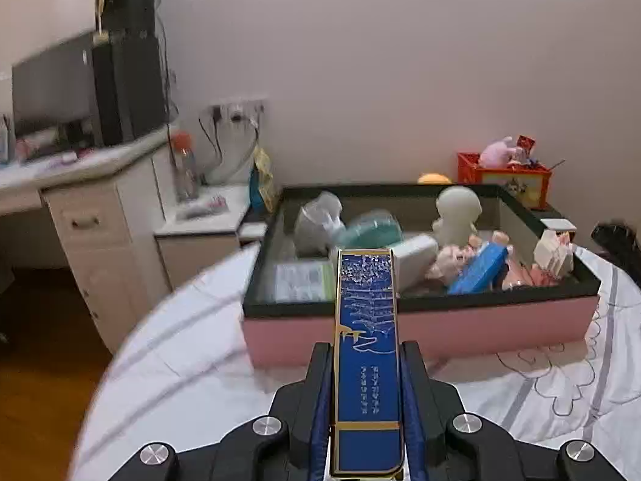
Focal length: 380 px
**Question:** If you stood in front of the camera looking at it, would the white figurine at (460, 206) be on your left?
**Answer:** yes

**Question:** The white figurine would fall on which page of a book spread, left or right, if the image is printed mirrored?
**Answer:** left

